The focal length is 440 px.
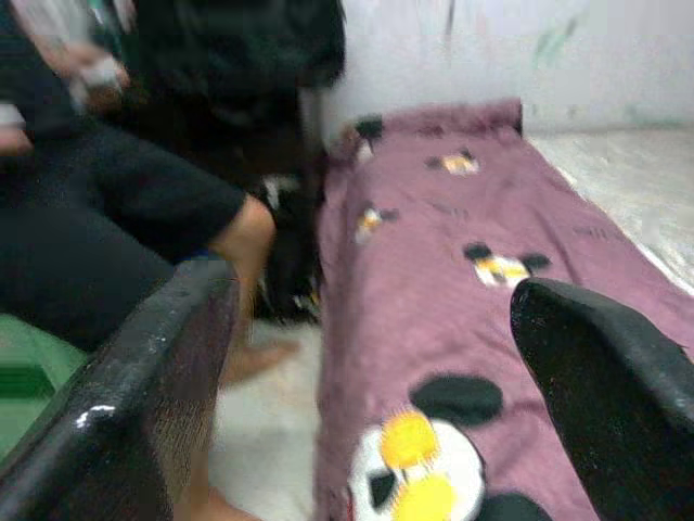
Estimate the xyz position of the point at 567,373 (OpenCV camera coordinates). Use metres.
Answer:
(0.040, 0.021, 0.081)

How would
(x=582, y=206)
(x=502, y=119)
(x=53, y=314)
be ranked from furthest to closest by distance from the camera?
(x=502, y=119), (x=582, y=206), (x=53, y=314)

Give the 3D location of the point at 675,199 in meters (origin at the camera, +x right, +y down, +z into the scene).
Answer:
(0.735, -0.137, 0.996)

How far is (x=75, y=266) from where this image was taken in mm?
572

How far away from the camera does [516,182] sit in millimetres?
1042

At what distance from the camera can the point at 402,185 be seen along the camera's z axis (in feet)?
3.520

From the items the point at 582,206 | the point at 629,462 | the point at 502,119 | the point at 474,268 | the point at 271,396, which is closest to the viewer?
the point at 629,462

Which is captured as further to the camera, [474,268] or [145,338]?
[474,268]

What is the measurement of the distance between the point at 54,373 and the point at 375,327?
1.815 feet

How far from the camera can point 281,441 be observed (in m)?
0.986

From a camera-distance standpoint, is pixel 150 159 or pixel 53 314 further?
pixel 150 159

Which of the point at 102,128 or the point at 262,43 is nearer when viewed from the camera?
the point at 102,128

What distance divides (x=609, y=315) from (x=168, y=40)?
3.551ft

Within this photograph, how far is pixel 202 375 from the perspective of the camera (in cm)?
8.0

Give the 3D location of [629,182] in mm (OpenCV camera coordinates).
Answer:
(690, -189, 1086)

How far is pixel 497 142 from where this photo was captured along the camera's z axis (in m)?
1.281

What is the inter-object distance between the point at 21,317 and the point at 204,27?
2.188 ft

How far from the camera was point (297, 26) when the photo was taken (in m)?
0.929

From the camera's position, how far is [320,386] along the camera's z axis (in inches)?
43.59

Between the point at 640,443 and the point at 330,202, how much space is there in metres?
1.257

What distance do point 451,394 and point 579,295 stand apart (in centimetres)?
48.5

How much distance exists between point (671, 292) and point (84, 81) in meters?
1.016

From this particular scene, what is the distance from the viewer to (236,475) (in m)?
0.925
